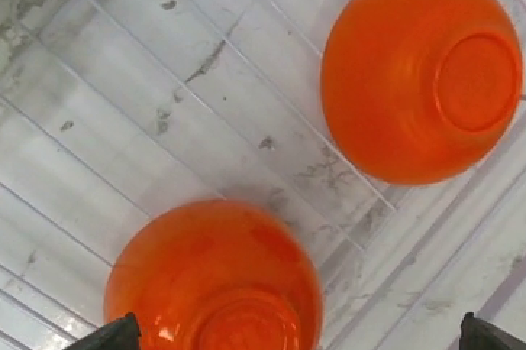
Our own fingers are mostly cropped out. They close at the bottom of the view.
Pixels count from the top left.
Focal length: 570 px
To line the gripper up with the orange bowl located at (420, 71), it needs to move 5.4 centimeters right.
Measured along the approach axis, the fingertips are short of the orange bowl located at (420, 71) by 14.3 centimeters.
